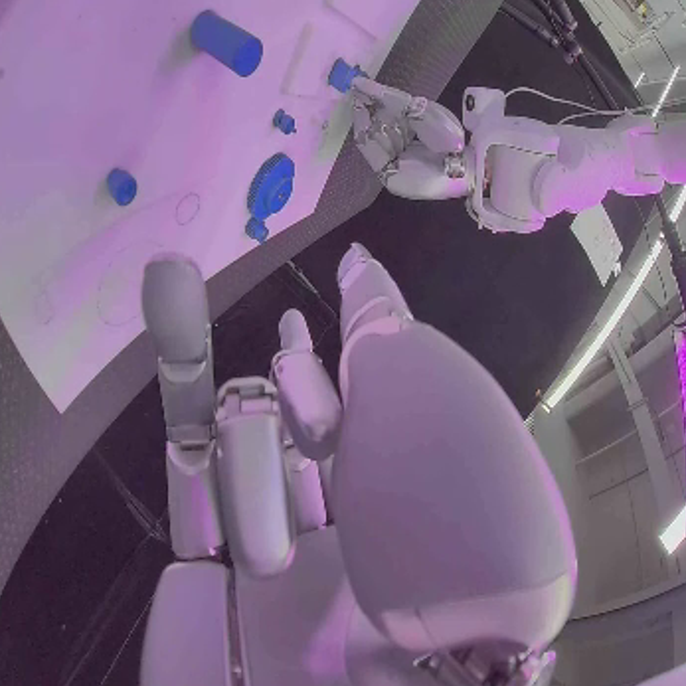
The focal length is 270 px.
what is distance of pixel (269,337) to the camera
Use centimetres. About 95.7 centimetres.
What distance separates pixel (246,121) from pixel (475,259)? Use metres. Somewhere around 0.975 metres.
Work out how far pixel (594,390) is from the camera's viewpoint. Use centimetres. Around 179.0 centimetres.
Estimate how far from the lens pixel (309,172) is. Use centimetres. The camera is 32.8 centimetres from pixel (309,172).
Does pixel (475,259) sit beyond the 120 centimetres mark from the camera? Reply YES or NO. NO
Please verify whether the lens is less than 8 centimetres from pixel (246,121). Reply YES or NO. NO
